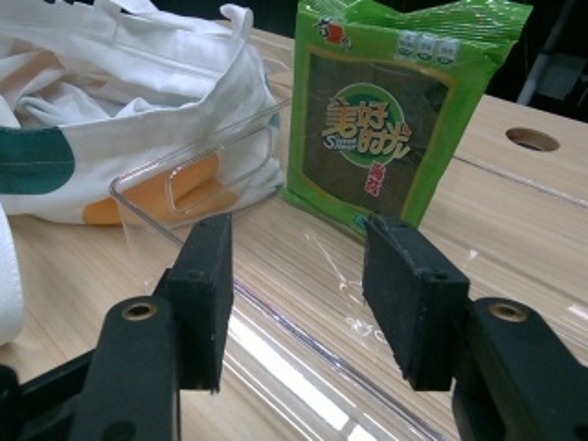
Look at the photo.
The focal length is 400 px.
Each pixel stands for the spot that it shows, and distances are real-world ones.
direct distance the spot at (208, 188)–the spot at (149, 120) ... 0.077 m
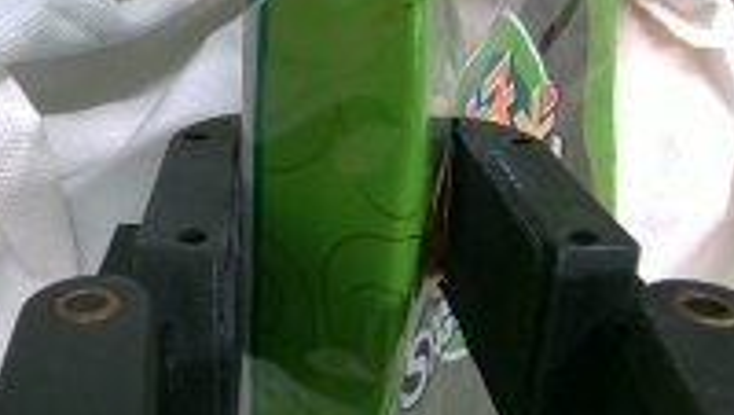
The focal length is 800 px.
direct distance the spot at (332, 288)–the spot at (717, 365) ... 0.038 m
